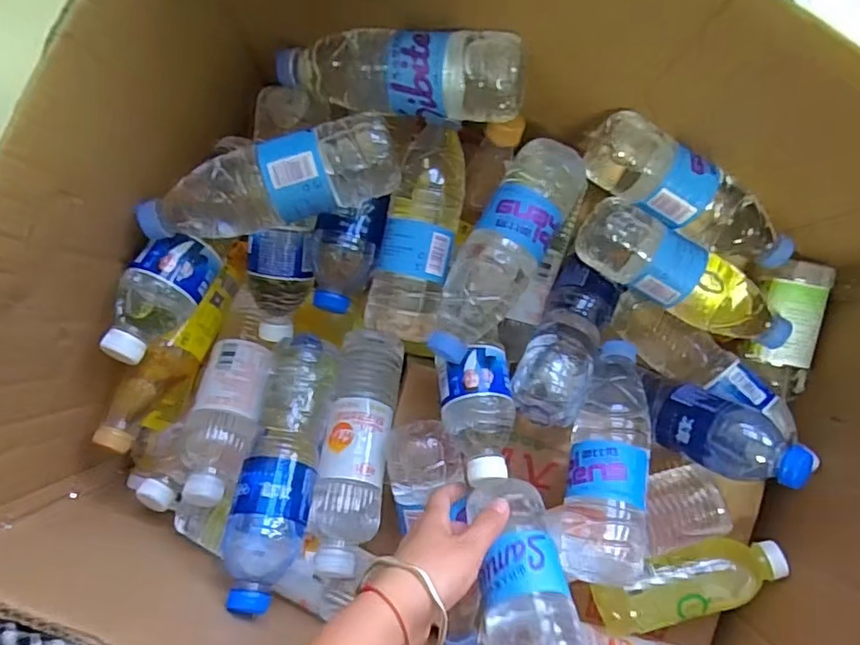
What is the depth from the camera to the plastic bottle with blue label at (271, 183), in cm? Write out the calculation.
Edges: (137, 221), (405, 145)
True span across the view ≈ 22.6 cm
Span in pixels = √((405 − 137)² + (221 − 145)²) = 279 px
Focal length ≈ 580 px
Depth = focal length × true span ÷ span in pixels = 580 × 22.6 ÷ 279 = 47.0 cm
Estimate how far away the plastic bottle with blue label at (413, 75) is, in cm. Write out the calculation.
Edges: (276, 75), (523, 75)
True span across the view ≈ 20.3 cm
Span in pixels = 523 − 276 = 247 px
Depth = focal length × true span ÷ span in pixels = 580 × 20.3 ÷ 247 = 47.7 cm
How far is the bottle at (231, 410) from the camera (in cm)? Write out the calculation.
Edges: (257, 306), (185, 503)
True span across the view ≈ 19.6 cm
Span in pixels = √((257 − 185)² + (503 − 306)²) = 210 px
Depth = focal length × true span ÷ span in pixels = 580 × 19.6 ÷ 210 = 54.1 cm
